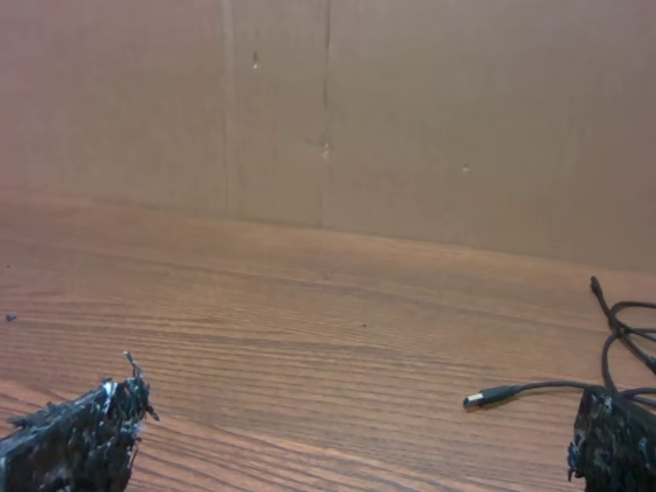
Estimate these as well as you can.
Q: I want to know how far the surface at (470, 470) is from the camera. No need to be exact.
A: 29cm.
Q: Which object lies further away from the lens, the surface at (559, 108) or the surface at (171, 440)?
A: The surface at (559, 108).
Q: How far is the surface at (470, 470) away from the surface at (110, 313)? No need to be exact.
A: 36cm.
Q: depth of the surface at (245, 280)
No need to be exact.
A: 52cm.
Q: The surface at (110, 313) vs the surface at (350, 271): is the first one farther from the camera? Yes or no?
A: No.
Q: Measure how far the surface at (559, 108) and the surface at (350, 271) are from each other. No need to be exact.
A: 32cm.
